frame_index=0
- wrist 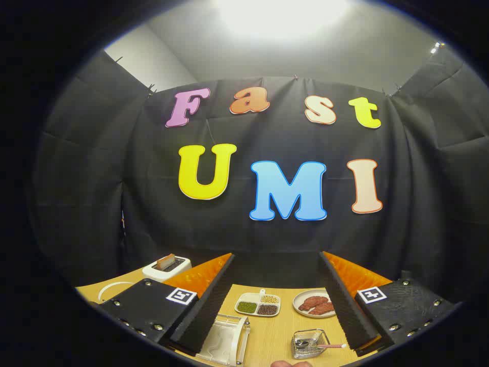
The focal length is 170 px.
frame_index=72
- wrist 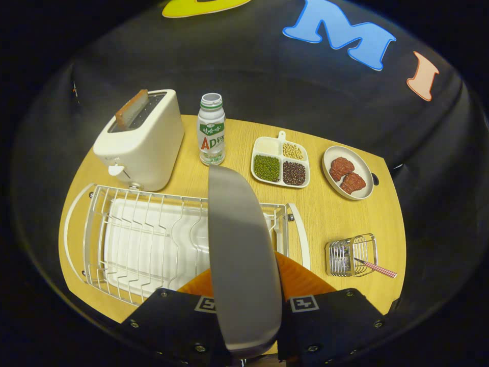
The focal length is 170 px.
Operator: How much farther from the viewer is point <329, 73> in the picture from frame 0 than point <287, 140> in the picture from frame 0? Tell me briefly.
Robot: Close to 33.4 cm.
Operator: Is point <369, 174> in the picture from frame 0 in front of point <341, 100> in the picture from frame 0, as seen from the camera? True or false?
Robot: true
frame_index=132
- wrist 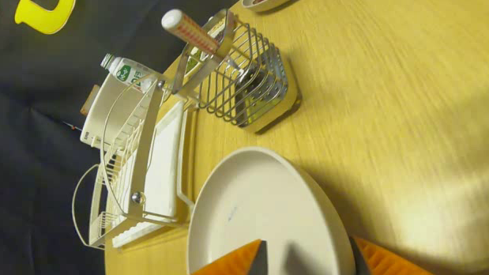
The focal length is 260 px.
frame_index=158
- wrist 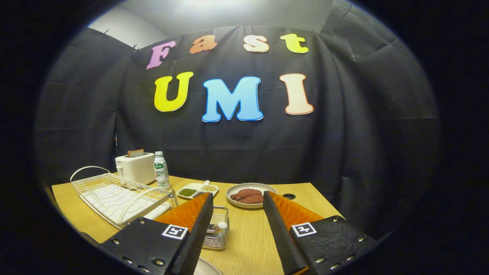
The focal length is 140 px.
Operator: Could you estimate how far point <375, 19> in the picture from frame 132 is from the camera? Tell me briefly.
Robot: Roughly 20.1 cm from the viewpoint.
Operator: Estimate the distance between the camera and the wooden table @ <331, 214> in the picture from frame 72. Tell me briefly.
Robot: Roughly 38.0 cm from the viewpoint.
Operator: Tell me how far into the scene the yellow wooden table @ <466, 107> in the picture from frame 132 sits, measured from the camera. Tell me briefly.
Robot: Somewhere near 11.4 cm.
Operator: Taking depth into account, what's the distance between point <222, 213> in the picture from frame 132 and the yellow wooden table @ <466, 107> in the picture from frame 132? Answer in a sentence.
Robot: The distance is about 22.5 cm.
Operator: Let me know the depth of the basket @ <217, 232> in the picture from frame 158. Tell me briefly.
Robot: About 18.9 cm.
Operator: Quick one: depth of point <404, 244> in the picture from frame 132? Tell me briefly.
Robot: Depth: 12.0 cm.
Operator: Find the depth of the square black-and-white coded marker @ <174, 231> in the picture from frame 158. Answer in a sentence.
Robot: It's about 5.8 cm away.
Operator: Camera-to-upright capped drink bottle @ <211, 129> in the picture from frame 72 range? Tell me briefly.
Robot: Looks like 28.8 cm.
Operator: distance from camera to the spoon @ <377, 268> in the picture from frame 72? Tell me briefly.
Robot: 20.7 cm or so.
